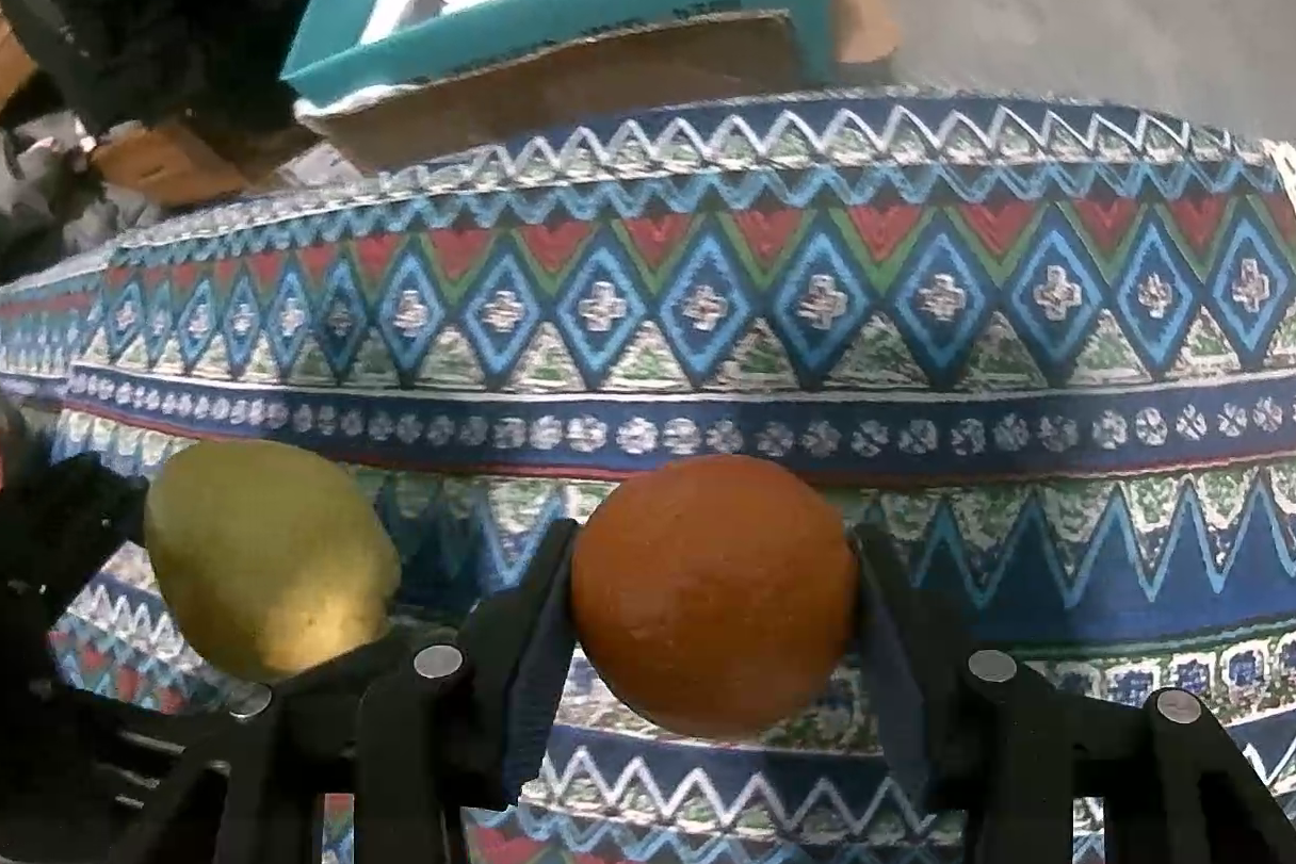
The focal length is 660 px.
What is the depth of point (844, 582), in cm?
9.7
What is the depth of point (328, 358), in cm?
22.8
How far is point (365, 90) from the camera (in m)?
0.352
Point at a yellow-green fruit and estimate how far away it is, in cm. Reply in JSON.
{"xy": [270, 553], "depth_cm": 13.2}
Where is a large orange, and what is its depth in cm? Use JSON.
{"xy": [714, 587], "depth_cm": 8.8}
